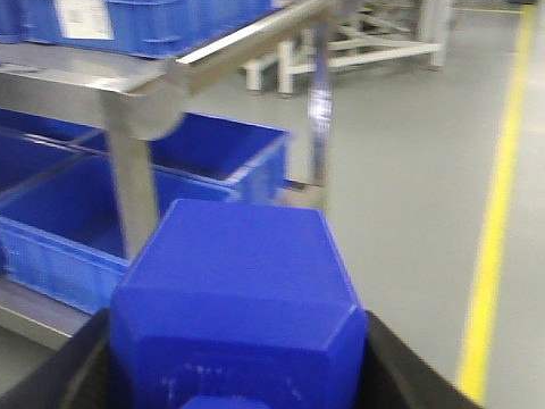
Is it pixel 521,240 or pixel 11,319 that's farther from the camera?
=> Pixel 521,240.
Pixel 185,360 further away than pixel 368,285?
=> No.
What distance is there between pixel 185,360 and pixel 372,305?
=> 1.65 meters.
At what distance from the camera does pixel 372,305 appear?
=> 1.69 meters.
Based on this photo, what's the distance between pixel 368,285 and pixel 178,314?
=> 1.72 meters.
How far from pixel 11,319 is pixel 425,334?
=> 1.07 meters.
